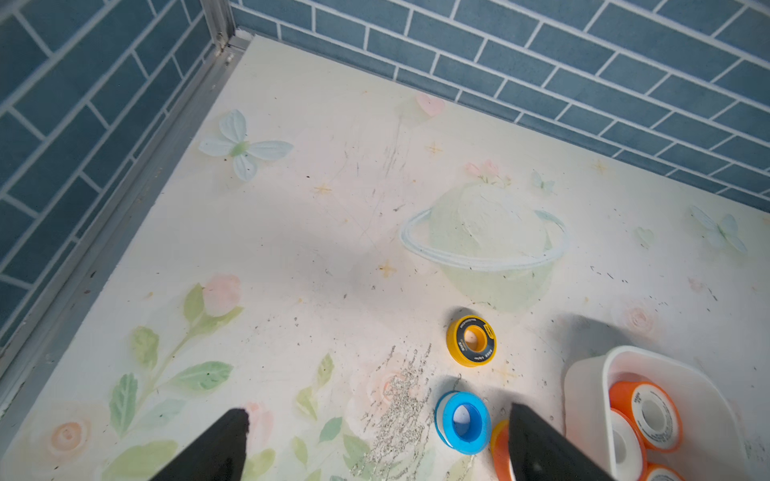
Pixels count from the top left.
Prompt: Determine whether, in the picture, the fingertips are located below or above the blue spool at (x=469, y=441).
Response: In the picture, the fingertips are above the blue spool at (x=469, y=441).

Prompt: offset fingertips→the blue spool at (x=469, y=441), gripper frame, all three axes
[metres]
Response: About 0.096 m to the right, 0.194 m down and 0.105 m forward.

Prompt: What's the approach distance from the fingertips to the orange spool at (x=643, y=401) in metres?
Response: 0.152 m.

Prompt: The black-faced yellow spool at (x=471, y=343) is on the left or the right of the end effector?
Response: Right, no doubt.

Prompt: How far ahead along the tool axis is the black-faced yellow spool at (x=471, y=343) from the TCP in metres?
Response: Roughly 0.187 m.

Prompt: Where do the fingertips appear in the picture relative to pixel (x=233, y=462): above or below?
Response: In the picture, the fingertips are above pixel (x=233, y=462).

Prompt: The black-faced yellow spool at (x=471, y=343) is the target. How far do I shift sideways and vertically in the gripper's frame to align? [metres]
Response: Aligning the claw with the black-faced yellow spool at (x=471, y=343) in the gripper's own frame takes 0.117 m to the right and 0.148 m down.

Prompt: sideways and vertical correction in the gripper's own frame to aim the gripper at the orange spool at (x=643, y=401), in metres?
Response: To center the orange spool at (x=643, y=401) on the tool axis, the gripper moves 0.319 m to the right and 0.200 m down.

